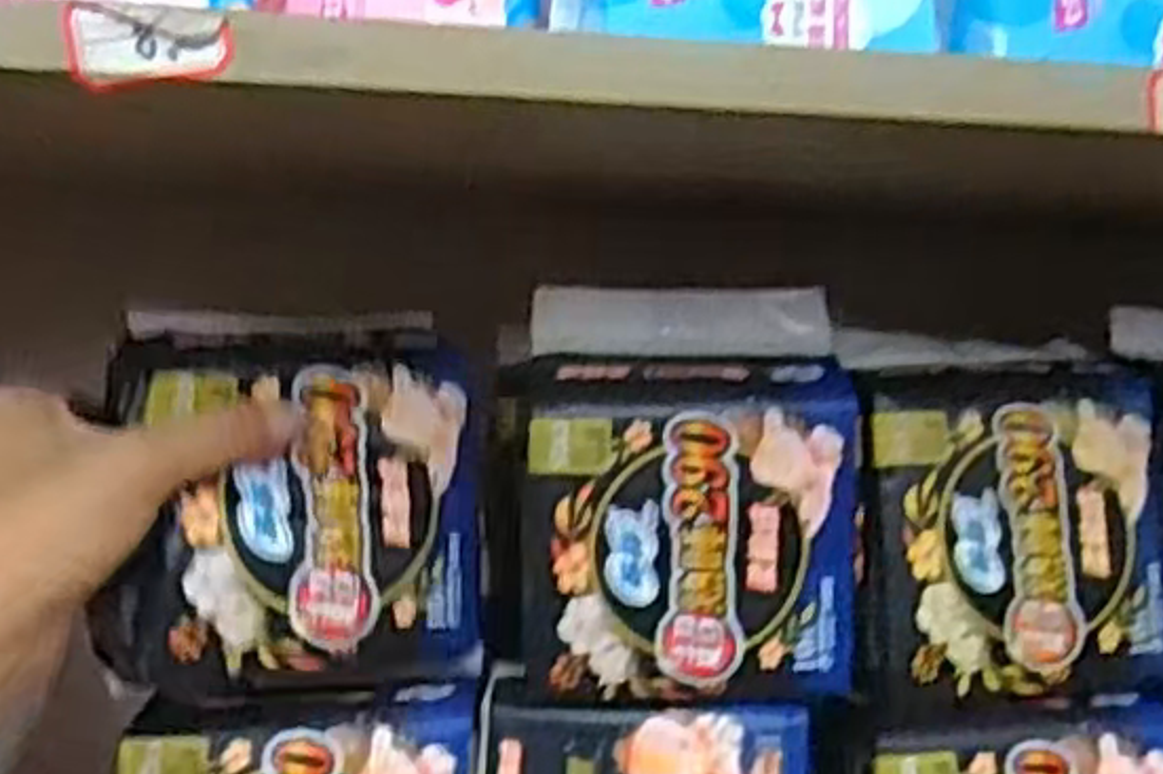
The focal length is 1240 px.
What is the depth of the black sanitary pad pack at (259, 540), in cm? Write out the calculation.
Opposite edges: (89, 607), (481, 604)
Actual span ≈ 13.4 cm
Span in the image = √((481 - 89)² + (607 - 604)²) = 392 px
Distance = focal length × actual span / span in the image = 1240 × 13.4 / 392 = 42.4 cm
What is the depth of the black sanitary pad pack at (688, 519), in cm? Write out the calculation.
Opposite edges: (688, 289), (688, 702)
Actual span ≈ 14.6 cm
Span in the image = 702 - 289 = 413 px
Distance = focal length × actual span / span in the image = 1240 × 14.6 / 413 = 43.8 cm
